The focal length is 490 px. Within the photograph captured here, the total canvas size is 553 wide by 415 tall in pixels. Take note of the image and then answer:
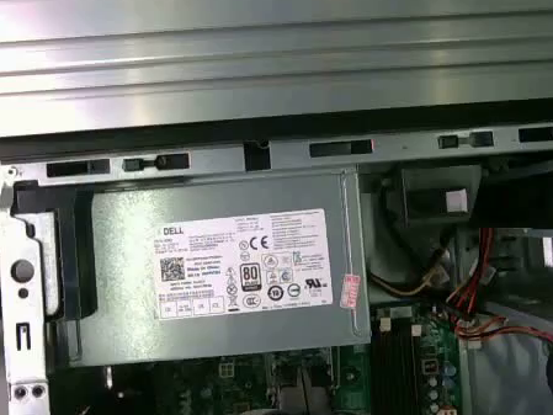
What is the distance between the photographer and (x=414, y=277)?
1.198 feet

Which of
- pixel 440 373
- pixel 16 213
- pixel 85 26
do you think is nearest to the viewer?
pixel 16 213

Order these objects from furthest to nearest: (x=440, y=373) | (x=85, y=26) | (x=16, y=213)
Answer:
(x=85, y=26)
(x=440, y=373)
(x=16, y=213)

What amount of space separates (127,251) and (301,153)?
0.087 metres

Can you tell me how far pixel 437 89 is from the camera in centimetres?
38.3

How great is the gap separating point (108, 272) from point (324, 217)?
0.098 m

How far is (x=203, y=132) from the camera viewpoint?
8.07 inches

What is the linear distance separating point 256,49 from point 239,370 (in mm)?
242

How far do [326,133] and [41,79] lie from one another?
0.270 meters

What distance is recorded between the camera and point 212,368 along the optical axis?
348 mm

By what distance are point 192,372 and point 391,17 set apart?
309 mm

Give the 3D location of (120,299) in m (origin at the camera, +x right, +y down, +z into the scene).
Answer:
(-0.068, 0.040, 0.212)

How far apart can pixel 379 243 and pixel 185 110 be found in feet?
0.590

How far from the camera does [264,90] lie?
1.241 feet

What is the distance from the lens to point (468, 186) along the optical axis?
0.222m

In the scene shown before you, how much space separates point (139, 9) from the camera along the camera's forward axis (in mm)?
377

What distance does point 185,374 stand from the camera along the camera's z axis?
34.7 cm

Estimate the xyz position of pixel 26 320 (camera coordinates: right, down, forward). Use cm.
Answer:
(-10.2, 4.6, 19.6)

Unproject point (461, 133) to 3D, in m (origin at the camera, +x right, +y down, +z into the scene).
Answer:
(0.080, -0.032, 0.211)

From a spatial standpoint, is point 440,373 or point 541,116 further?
point 440,373

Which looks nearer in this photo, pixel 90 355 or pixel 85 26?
pixel 90 355

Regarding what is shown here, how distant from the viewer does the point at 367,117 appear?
0.683 ft
